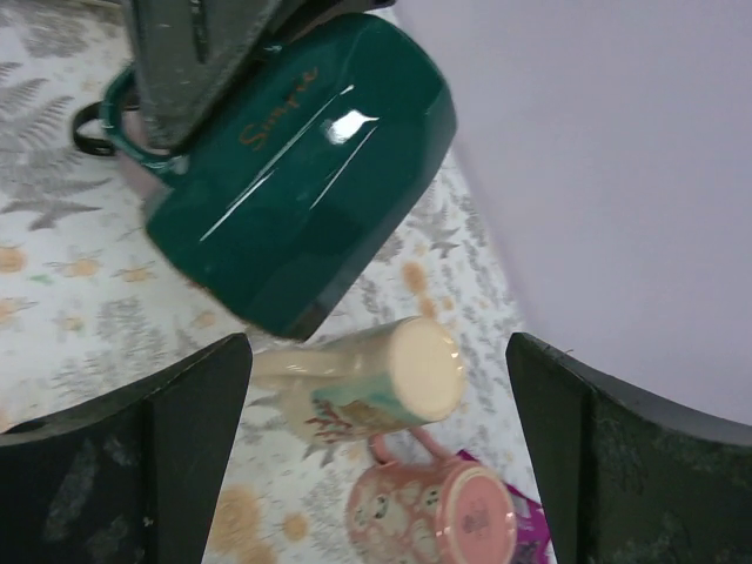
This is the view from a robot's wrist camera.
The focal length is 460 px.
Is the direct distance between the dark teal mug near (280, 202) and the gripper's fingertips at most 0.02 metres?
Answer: No.
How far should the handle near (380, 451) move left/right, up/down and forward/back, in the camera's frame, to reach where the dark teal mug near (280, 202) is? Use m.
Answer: 0.032 metres left, 0.179 metres up and 0.272 metres back.
